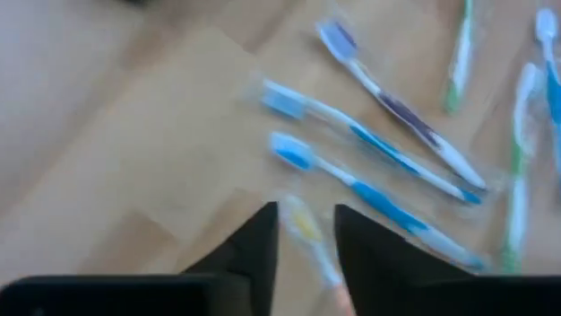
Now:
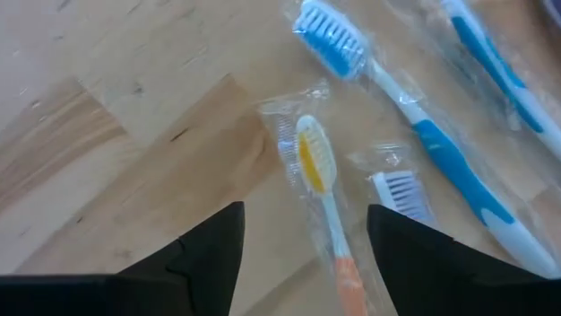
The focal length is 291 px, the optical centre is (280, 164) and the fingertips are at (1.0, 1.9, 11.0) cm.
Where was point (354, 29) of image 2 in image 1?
[301, 142]
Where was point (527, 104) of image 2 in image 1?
[406, 162]
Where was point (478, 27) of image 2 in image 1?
[364, 129]
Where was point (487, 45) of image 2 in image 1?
[372, 136]
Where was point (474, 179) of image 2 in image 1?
[397, 209]
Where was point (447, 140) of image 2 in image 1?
[373, 190]
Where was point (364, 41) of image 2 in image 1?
[309, 148]
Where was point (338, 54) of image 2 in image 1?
[300, 158]
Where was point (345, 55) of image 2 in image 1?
[303, 157]
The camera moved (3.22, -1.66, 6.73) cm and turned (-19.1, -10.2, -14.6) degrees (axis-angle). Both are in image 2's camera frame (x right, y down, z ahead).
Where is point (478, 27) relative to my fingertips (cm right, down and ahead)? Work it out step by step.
Same point in image 1: (364, 129)
Lens distortion: small, but the shift is too small to rely on once the turn is undone
Depth ≈ 10.6 cm
Right of the camera = (x − centre x) × depth / focal length = (478 − 280) × 10.6 / 291 = 7.2 cm
Down from the camera = (y − centre y) × depth / focal length = (27 − 164) × 10.6 / 291 = -5.0 cm
Offset = (right, down, depth) − fingertips = (7.2, -5.0, 10.6) − (1.0, 1.9, 11.0) = (6.2, -6.9, -0.4) cm
Would closing now pinch that exact spot? no
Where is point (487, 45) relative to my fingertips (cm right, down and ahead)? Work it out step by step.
Same point in image 1: (372, 136)
Lens distortion: small
Corrected for the turn = (372, 136) rotated by (19.1, 10.2, 14.6) degrees = (462, 62)
Shift in x = 462 − 487 = -25 px
Pixels from centre = 462 − 280 = 182 px
Depth = (focal length × move right − pixels from centre × move ahead) / shift = (291 × 3.22 − 182 × 6.73) / (-25) = (937.02 − 1224.86) / (-25) = -287.84 / (-25) = 11.5 cm
Right of the camera = (x − centre x) × depth / focal length = (487 − 280) × 11.5 / 291 = 8.2 cm
Down from the camera = (y − centre y) × depth / focal length = (45 − 164) × 11.5 / 291 = -4.7 cm
Offset = (right, down, depth) − fingertips = (8.2, -4.7, 11.5) − (1.0, 1.9, 11.0) = (7.2, -6.6, 0.5) cm
Would closing now pinch that exact spot? no
